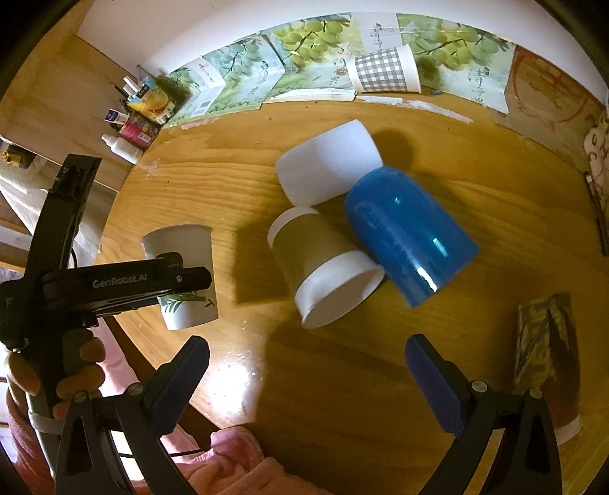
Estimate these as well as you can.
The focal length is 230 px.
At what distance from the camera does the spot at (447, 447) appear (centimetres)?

14.4 centimetres, roughly.

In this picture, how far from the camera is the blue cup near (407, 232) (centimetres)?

Looks like 14.7 centimetres.

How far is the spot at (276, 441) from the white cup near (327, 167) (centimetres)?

Best guess: 27.7 centimetres.

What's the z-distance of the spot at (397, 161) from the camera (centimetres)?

It's roughly 21.4 centimetres from the lens.

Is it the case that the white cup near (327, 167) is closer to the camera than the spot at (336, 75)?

Yep.

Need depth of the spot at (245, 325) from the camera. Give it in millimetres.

The spot at (245, 325) sits about 239 millimetres away.

